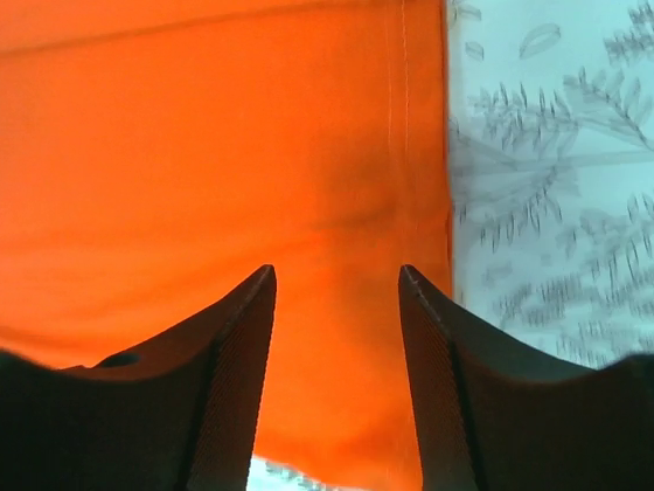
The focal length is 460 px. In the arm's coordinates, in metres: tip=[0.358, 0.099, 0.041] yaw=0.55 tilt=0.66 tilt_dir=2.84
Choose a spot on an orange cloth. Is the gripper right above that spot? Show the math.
Orange cloth: pixel (206, 105)
Spot straight below the gripper: (374, 237)
Error right in the image ≈ -0.075 m
Error up in the image ≈ 0.045 m
Image right, in the arm's axes = (cos(yaw), sin(yaw)) = (cos(0.55), sin(0.55)) = (0.853, 0.523)
Image up, in the arm's axes = (-sin(yaw), cos(yaw)) = (-0.523, 0.853)
Move = error right × image right + error up × image up = -0.075 × (0.853, 0.523) + 0.045 × (-0.523, 0.853) = (-0.088, -0.001) m
New position = tip + move = (0.358, 0.099) + (-0.088, -0.001) = (0.270, 0.098) m
Length of the move = √((-0.088)² + (-0.001)²) = 0.088 m
Lined up (within 0.02 m)? 0.088 ≥ 0.02, so no
